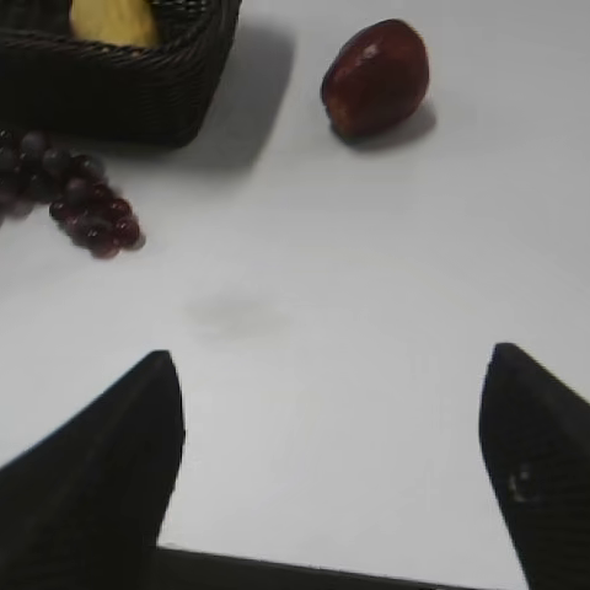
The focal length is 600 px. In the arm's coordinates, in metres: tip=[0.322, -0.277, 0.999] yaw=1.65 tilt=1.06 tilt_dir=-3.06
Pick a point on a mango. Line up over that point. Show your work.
Mango: pixel (112, 19)
Going straight down, the gripper lands at: (329, 588)
Gap right in the image ≈ -0.155 m
Gap up in the image ≈ 0.361 m
Image right, in the arm's axes = (cos(yaw), sin(yaw)) = (cos(1.65), sin(1.65)) = (-0.079, 0.997)
Image up, in the arm's axes = (-sin(yaw), cos(yaw)) = (-0.997, -0.079)
Move = gap right × image right + gap up × image up = -0.155 × (-0.079, 0.997) + 0.361 × (-0.997, -0.079) = (-0.348, -0.183) m
Target = tip + move = (0.322, -0.277) + (-0.348, -0.183) = (-0.026, -0.460) m
Length of the move = √((-0.348)² + (-0.183)²) = 0.393 m
Lined up to begin with (within 0.02 m)? 0.393 ≥ 0.02, so no
